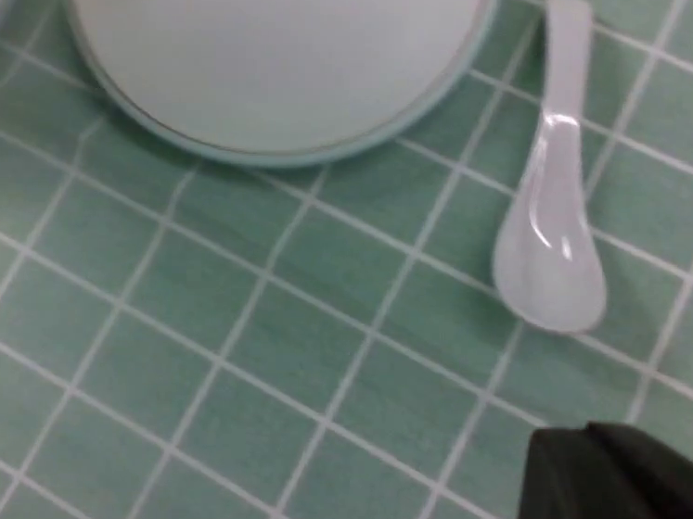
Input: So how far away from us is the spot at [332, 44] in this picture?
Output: 13.9 inches.
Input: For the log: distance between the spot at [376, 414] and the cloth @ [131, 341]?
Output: 4.1 inches.
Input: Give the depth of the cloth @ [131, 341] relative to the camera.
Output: 13.3 inches.
